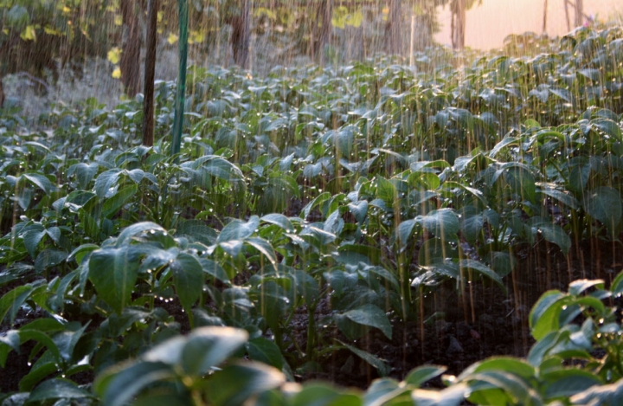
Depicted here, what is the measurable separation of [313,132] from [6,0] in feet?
10.9

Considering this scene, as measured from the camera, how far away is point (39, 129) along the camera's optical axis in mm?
4031

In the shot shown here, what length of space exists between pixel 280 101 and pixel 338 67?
1976 mm

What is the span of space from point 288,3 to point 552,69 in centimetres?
430

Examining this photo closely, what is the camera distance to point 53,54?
6023 mm

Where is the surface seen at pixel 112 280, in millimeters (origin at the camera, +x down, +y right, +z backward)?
(112, -286, -873)

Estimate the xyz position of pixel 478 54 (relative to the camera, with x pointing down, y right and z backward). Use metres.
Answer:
(-1.29, 1.45, -5.29)

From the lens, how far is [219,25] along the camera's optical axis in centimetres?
627

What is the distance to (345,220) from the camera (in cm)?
212

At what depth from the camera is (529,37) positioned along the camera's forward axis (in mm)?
4941

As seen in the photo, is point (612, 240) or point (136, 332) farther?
point (612, 240)

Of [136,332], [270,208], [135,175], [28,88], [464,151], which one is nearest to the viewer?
[136,332]

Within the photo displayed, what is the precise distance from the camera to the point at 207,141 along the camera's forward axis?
6.95ft

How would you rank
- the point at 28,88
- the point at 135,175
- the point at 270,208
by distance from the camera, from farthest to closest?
the point at 28,88 > the point at 270,208 > the point at 135,175

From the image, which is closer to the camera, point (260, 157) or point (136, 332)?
point (136, 332)

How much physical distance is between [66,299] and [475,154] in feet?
3.24

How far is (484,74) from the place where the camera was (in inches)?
106

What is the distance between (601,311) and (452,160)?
1.41m

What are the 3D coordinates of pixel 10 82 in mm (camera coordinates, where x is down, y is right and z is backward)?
(-1639, -4098, -8297)

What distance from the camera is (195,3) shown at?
5461mm

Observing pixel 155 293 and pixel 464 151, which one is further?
pixel 464 151

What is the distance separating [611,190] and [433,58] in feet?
13.3

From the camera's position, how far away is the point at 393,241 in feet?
4.20
